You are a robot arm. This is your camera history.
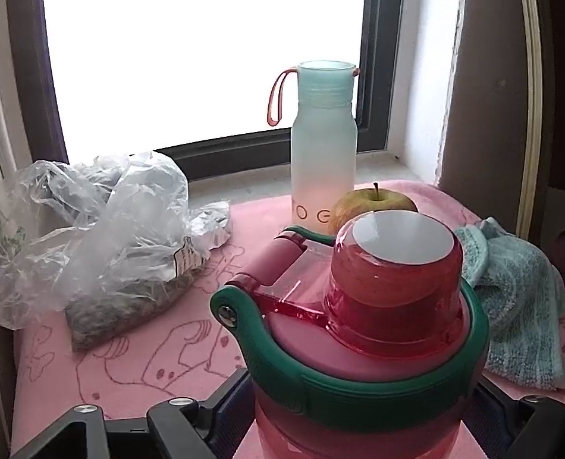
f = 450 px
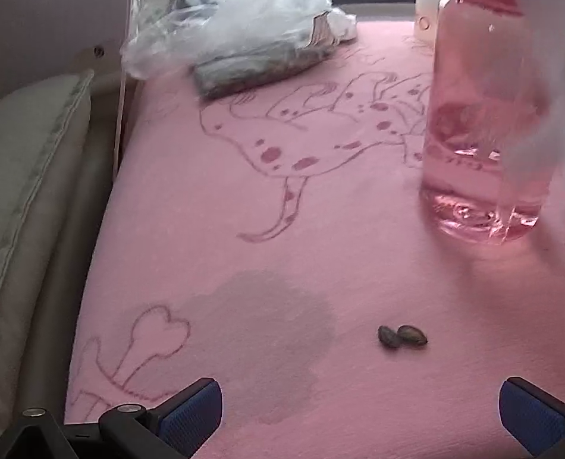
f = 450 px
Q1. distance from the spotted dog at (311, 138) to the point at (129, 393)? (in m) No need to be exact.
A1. 0.20 meters

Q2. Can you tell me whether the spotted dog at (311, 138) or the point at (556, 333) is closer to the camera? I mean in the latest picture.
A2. the point at (556, 333)

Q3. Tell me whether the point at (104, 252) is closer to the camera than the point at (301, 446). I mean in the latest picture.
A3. no

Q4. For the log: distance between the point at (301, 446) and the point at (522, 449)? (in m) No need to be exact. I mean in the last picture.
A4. 0.09 meters

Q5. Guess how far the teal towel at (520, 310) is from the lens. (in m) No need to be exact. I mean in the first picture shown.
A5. 0.29 meters

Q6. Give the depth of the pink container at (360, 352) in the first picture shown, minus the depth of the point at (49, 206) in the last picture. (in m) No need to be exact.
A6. -0.22 meters

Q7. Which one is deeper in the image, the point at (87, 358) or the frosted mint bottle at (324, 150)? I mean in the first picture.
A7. the frosted mint bottle at (324, 150)

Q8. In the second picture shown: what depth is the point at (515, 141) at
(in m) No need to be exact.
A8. 0.17 meters

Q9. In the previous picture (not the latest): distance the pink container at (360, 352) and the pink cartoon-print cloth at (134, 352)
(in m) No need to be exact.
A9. 0.26 meters

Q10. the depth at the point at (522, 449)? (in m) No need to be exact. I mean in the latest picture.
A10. 0.14 meters

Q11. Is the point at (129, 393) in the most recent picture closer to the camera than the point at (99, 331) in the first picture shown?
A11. yes

